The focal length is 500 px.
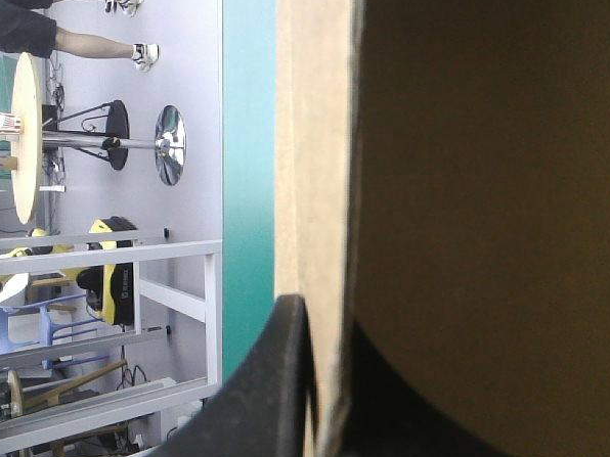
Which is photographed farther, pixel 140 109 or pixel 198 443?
pixel 140 109

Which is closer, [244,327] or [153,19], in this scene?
[244,327]

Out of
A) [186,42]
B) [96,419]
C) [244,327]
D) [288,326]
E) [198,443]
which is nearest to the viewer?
[198,443]

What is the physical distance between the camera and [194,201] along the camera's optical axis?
9.811 ft

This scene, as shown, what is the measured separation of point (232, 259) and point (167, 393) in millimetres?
2049

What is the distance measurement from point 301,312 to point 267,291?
1.426 ft

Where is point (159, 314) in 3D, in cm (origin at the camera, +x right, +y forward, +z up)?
(-100.5, 355.3, -59.1)

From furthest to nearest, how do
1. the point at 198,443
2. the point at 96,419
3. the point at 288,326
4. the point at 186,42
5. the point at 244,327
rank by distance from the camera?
the point at 186,42 → the point at 96,419 → the point at 244,327 → the point at 288,326 → the point at 198,443

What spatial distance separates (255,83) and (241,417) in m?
0.502

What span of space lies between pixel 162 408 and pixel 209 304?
505mm

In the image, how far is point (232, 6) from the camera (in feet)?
1.892

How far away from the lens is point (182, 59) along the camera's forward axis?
3.041m

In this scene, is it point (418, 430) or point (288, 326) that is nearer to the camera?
point (418, 430)

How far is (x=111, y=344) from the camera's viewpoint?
3563 mm

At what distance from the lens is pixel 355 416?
0.234 feet

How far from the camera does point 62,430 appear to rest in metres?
2.055

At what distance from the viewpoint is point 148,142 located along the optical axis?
3.493 m

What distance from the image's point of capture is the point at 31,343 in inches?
162.06

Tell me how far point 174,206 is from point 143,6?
1.493 metres

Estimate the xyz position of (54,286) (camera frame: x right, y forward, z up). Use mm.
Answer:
(-2204, 4551, -510)

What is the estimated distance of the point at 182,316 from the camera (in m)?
3.216

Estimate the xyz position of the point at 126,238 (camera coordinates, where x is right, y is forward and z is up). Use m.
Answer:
(-1.227, 3.510, -0.068)

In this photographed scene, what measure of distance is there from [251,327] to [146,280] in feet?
10.286
